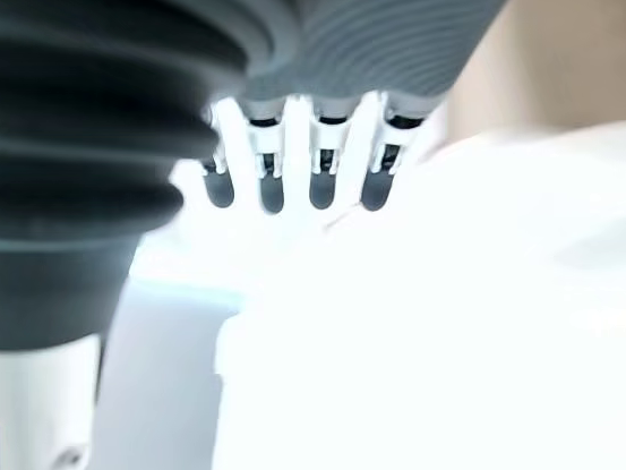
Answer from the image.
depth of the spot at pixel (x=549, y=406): 19.0 cm
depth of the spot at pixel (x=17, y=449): 6.5 cm
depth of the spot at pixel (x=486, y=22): 7.1 cm
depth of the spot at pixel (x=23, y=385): 6.2 cm
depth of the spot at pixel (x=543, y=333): 20.5 cm
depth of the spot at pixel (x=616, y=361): 19.7 cm
